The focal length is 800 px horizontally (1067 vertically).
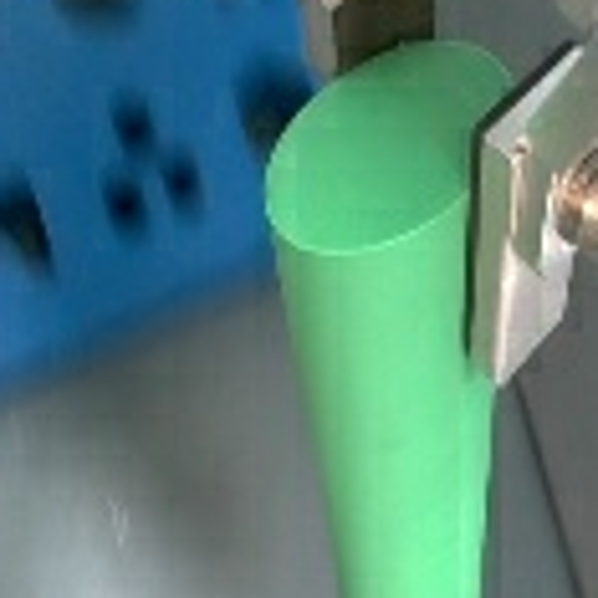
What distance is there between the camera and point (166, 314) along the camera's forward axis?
378mm

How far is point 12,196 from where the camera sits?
0.36 metres

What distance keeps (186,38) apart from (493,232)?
294 millimetres

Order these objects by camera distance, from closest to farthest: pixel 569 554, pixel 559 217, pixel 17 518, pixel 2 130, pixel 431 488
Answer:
pixel 559 217
pixel 431 488
pixel 2 130
pixel 17 518
pixel 569 554

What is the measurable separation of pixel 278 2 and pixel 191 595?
22.3cm

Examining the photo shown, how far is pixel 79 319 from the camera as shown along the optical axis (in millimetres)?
354

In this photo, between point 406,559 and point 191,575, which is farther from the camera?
point 191,575

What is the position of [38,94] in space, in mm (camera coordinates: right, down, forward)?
(-109, -64, 364)

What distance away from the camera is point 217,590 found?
1.320ft

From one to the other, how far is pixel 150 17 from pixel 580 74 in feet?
0.98

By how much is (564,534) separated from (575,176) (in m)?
0.39

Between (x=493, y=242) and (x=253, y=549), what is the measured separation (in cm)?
31.6

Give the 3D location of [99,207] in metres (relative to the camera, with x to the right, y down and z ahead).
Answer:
(-0.085, -0.029, 0.364)

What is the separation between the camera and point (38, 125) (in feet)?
1.19

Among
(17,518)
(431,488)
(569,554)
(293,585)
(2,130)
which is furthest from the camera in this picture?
(569,554)

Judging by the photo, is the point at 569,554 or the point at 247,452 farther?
the point at 569,554

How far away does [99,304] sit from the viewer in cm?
35.7

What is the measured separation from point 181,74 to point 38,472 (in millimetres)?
154

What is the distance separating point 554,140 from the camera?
0.363 ft

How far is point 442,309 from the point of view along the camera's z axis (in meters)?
0.13

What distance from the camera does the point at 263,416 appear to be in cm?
42.4

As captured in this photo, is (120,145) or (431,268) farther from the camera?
(120,145)

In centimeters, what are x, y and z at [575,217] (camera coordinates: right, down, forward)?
(3.9, -0.9, 11.0)
